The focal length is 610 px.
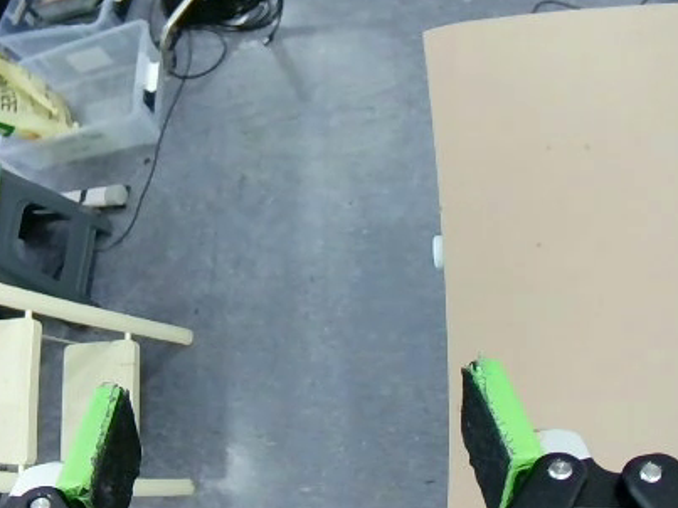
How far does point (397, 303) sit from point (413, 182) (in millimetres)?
304

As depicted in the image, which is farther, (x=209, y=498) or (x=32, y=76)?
(x=32, y=76)

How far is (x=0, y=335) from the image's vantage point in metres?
1.135

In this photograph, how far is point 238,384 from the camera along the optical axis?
1417 mm

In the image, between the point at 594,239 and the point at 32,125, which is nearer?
the point at 594,239

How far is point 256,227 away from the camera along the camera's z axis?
5.067ft

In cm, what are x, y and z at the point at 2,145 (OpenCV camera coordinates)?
(-110.9, -35.4, 178.2)

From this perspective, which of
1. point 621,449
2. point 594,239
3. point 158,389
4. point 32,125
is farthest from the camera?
point 32,125

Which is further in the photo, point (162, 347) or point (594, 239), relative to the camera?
point (162, 347)

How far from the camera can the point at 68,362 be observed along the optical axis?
1.344 m

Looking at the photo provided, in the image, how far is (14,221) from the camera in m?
1.317

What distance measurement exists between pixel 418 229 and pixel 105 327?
29.70 inches

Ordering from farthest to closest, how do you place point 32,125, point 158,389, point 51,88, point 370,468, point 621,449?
1. point 51,88
2. point 32,125
3. point 158,389
4. point 370,468
5. point 621,449

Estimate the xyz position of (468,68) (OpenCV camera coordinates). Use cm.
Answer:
(11.9, -16.6, 52.6)

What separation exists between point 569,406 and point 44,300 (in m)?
1.085

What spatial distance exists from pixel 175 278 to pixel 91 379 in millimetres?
362

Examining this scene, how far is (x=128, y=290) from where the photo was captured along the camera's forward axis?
1.576m

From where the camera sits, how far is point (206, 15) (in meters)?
1.816

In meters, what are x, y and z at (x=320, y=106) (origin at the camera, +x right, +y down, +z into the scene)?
(-0.046, -0.398, 1.622)

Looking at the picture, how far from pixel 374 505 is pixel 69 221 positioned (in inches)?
41.78

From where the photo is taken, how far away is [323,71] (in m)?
1.656

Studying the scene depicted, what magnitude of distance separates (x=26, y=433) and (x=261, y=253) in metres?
0.720

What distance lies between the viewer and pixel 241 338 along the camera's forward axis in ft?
4.775
